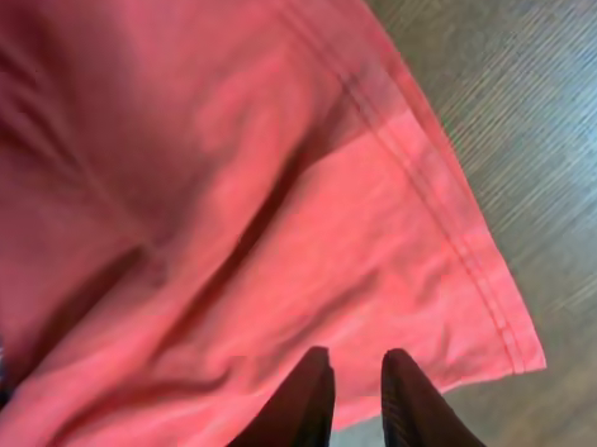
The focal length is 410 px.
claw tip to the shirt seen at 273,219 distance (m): 0.118
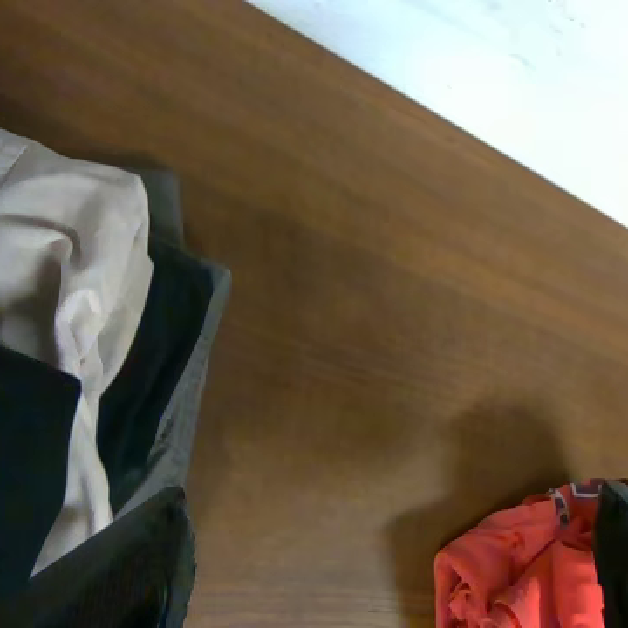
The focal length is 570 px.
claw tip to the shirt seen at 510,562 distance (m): 0.344
